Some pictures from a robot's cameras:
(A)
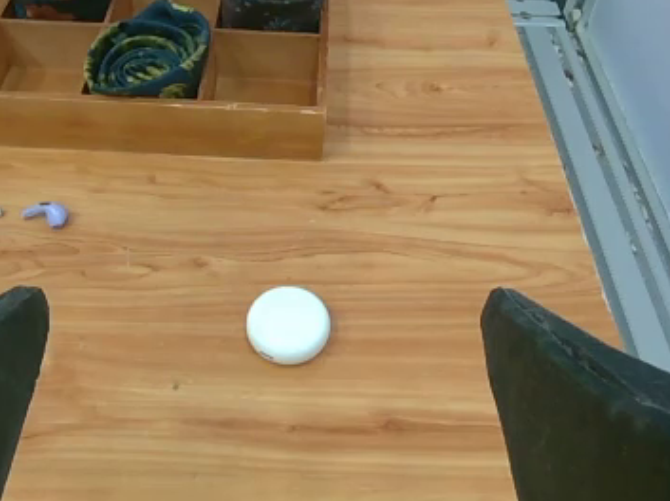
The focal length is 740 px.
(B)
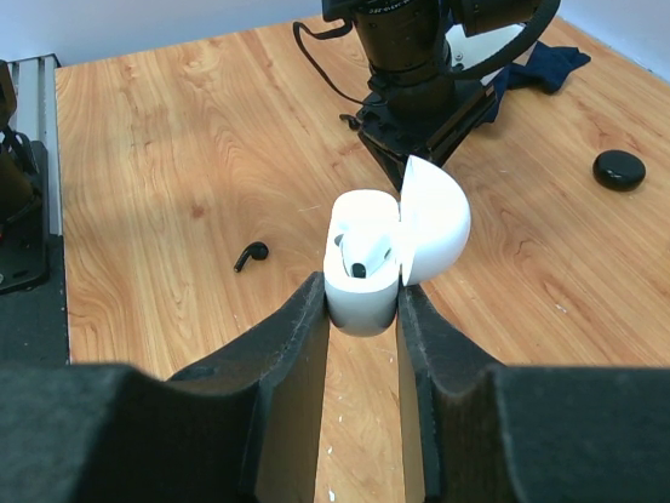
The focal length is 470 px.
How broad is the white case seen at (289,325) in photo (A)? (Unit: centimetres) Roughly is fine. 5 cm.
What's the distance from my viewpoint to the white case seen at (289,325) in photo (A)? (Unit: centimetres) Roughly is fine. 43 cm.
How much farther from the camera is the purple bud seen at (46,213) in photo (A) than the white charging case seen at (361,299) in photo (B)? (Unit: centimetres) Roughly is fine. 37 cm.
